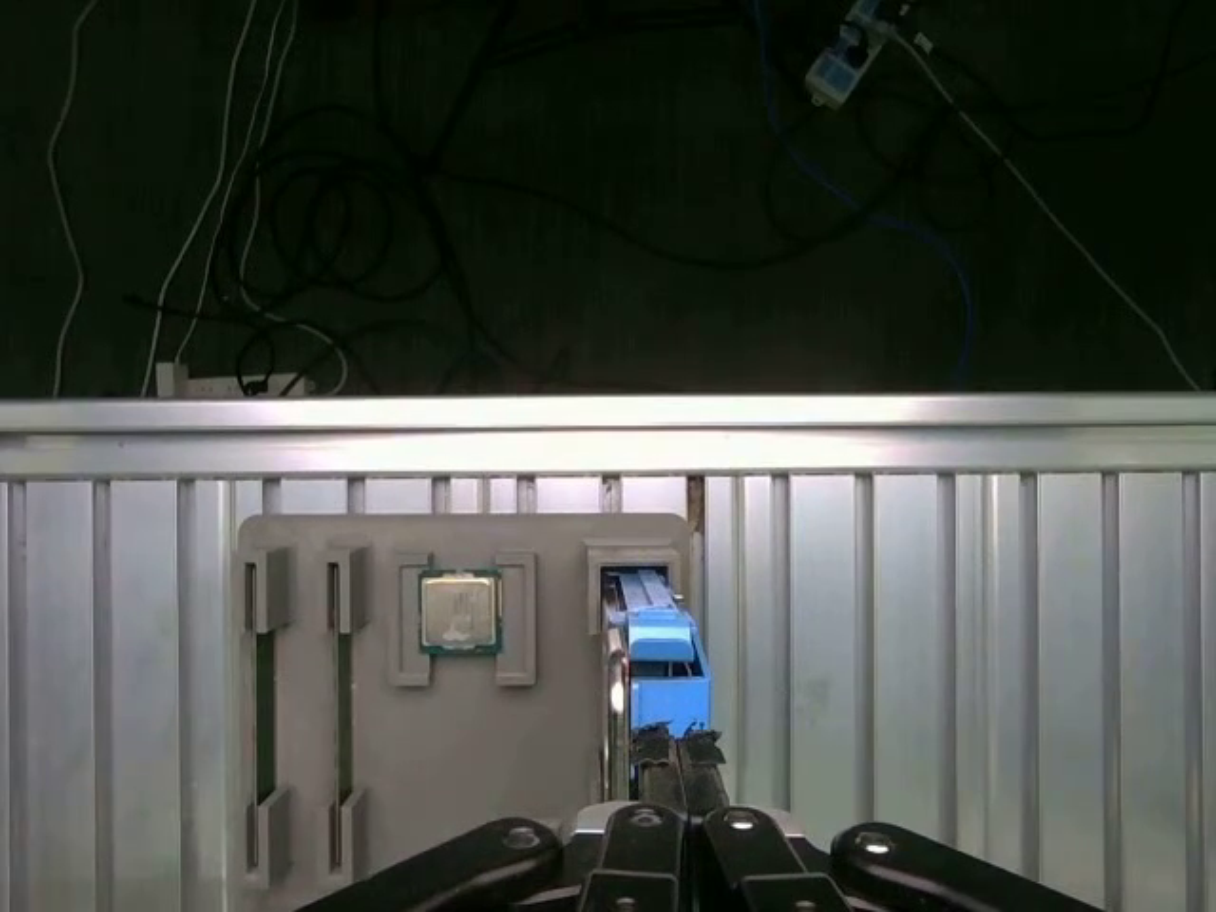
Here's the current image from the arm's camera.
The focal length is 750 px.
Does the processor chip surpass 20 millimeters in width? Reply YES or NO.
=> YES
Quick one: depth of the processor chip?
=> 332 millimeters
